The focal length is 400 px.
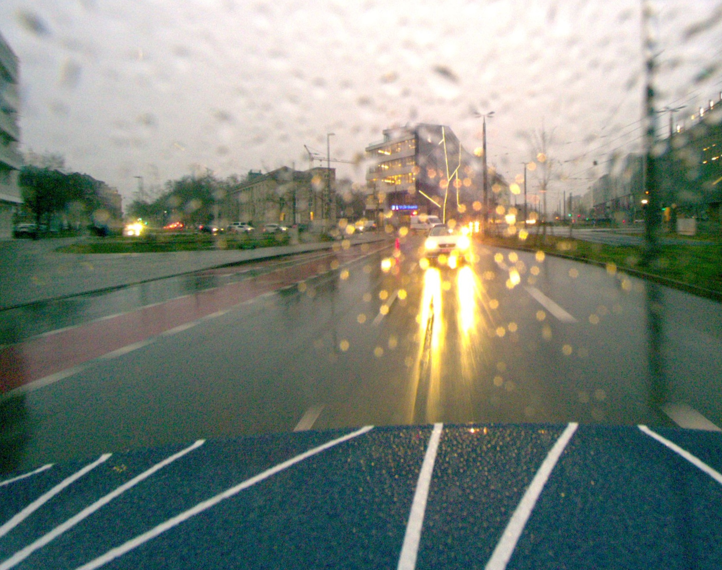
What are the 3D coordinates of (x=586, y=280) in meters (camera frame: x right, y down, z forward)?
(5.83, -0.06, 9.36)

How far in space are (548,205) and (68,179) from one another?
68537 millimetres

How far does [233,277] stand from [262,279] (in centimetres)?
131

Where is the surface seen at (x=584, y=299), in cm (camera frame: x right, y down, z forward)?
(448, 33, 733)

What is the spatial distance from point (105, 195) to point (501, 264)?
3361 inches

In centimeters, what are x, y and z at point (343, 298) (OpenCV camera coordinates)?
(-27, 27, 949)

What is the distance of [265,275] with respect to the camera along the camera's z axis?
14.5m

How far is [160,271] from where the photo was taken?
16.6m

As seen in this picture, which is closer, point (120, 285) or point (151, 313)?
point (151, 313)

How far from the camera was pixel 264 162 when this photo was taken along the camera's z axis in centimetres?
2950

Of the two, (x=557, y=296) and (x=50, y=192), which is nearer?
(x=557, y=296)

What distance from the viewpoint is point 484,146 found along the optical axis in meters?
36.9

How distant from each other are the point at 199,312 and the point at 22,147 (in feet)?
169

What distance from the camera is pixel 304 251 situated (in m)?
23.8

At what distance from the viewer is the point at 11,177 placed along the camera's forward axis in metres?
43.4

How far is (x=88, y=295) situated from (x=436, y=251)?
10367 mm

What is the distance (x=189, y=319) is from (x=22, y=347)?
2159mm

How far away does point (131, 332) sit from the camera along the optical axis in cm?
777

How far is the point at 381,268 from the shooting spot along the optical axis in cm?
1476

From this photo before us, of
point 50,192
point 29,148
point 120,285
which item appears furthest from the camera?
point 50,192

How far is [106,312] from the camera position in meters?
9.82

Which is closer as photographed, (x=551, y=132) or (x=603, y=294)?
(x=603, y=294)

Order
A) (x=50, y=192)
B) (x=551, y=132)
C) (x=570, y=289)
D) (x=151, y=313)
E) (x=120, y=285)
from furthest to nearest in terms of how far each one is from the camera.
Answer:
(x=50, y=192) > (x=551, y=132) > (x=120, y=285) > (x=151, y=313) > (x=570, y=289)
